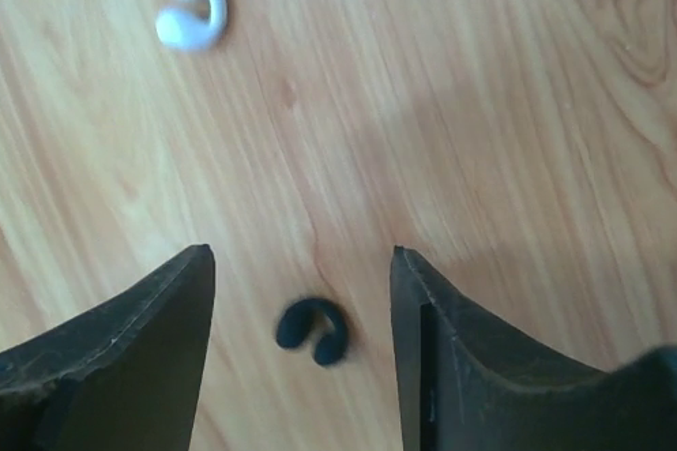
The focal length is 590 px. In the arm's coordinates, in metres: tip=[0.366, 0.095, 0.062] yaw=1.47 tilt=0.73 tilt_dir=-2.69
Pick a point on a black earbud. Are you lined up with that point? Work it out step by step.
Black earbud: at (296, 324)
Where the gripper would land if lowered vertically: (365, 212)
Offset right in the picture ≈ -0.027 m
Offset up in the picture ≈ -0.046 m
Picture right, in the arm's axes = (cos(yaw), sin(yaw)) = (cos(1.47), sin(1.47)) = (0.101, 0.995)
Picture up, in the arm's axes = (-sin(yaw), cos(yaw)) = (-0.995, 0.101)
Move = offset right × picture right + offset up × picture up = -0.027 × (0.101, 0.995) + (-0.046) × (-0.995, 0.101) = (0.043, -0.032) m
Goal = tip + move = (0.366, 0.095) + (0.043, -0.032) = (0.409, 0.063) m
Length of the move = √(0.043² + (-0.032)²) = 0.054 m
Lined up (within 0.02 m)? 0.054 ≥ 0.02, so no
